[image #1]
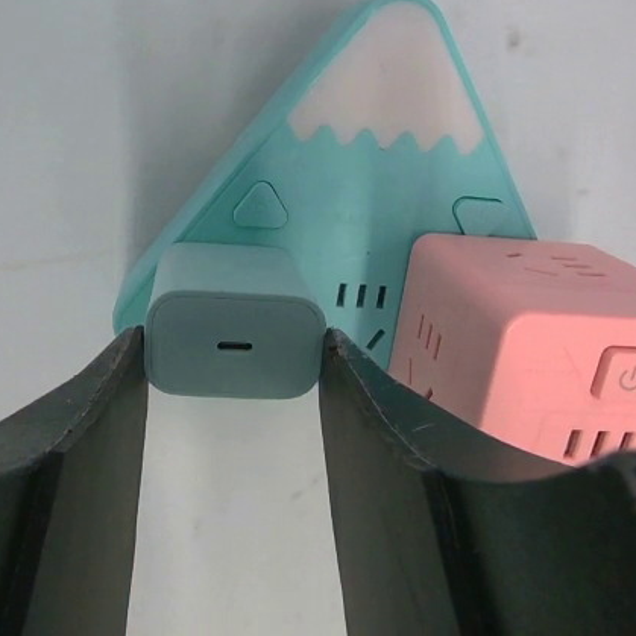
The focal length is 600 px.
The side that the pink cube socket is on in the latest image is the right.
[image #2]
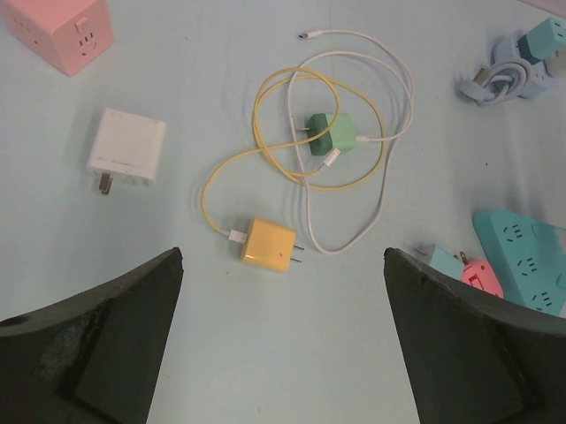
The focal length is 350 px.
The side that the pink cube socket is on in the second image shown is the left.
